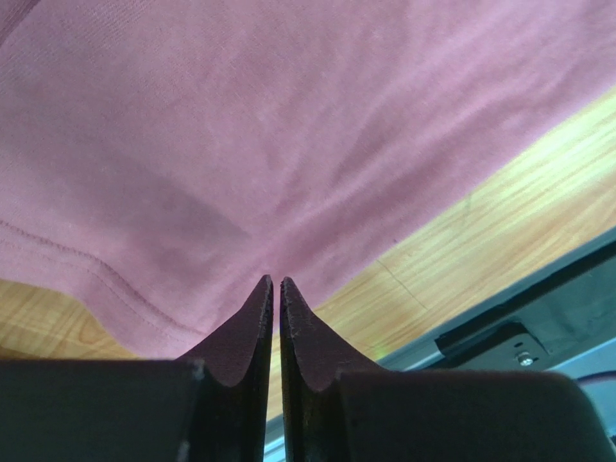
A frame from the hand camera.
point column 67, row 280 → the rose cloth at column 248, row 144 length - 8.5 cm
point column 27, row 285 → point column 557, row 158 length - 22.5 cm
point column 9, row 138 → point column 49, row 246 length - 4.4 cm
point column 174, row 248 → point column 452, row 360 length - 21.9 cm
how much farther point column 27, row 285 is than point column 9, row 138 - 4.7 cm
farthest of point column 67, row 280 and point column 452, row 360 - point column 452, row 360
the rose cloth at column 248, row 144 range from camera - 13.7 cm
